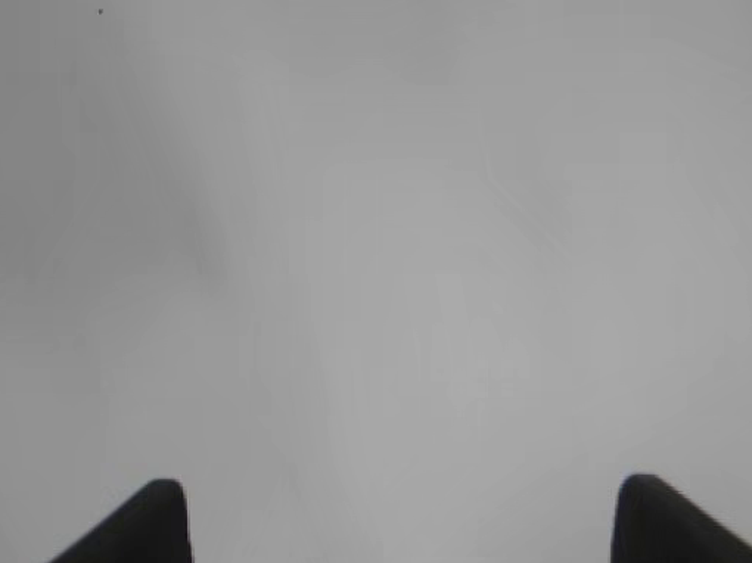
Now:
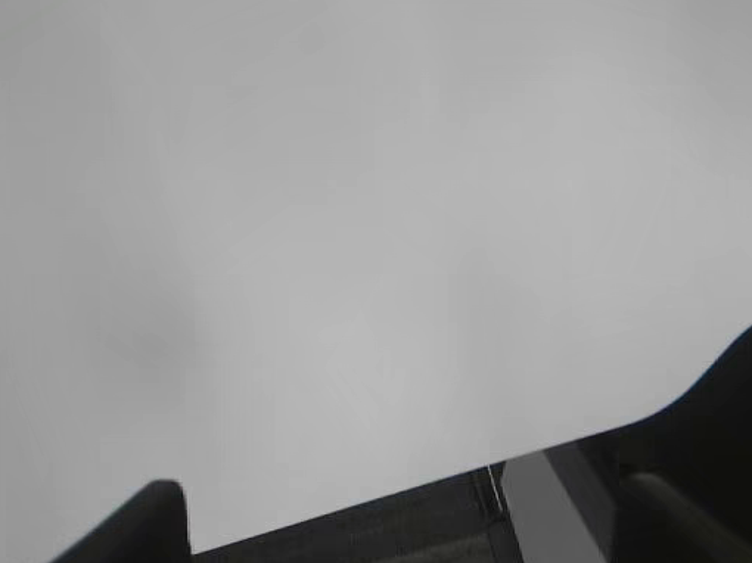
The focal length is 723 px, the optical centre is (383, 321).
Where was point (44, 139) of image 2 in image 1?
[153, 415]
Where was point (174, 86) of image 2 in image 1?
[263, 377]
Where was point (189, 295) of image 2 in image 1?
[275, 538]
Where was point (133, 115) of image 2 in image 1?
[228, 399]
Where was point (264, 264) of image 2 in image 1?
[340, 517]
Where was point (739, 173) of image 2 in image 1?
out of view
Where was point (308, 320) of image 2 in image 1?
[377, 561]
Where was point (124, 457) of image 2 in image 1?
out of view
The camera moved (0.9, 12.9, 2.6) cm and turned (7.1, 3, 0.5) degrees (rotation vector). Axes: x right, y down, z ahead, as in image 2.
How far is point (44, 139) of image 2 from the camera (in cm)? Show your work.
Same point in image 1: (153, 415)
Lens distortion: small
Without the rotation = (153, 415) rotated by (-7.1, -3, -0.5) degrees = (105, 513)
Disparity in y = 513 - 139 = 374 px
Pixels from centre = 513 - 321 = 192 px
Depth = (focal length × move down - pixels from centre × move ahead) / disparity = (723 × 12.9 - 192 × 2.6) / 374 = (9326.7 - 499.2) / 374 = 8827.5 / 374 = 23.6 cm
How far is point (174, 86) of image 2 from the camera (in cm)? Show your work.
Same point in image 1: (263, 377)
Lens distortion: small
Without the rotation = (263, 377) rotated by (-7.1, -3, -0.5) degrees = (222, 471)
Disparity in y = 471 - 86 = 385 px
Pixels from centre = 471 - 321 = 150 px
Depth = (focal length × move down - pixels from centre × move ahead) / disparity = (723 × 12.9 - 150 × 2.6) / 385 = (9326.7 - 390) / 385 = 8936.7 / 385 = 23.2 cm
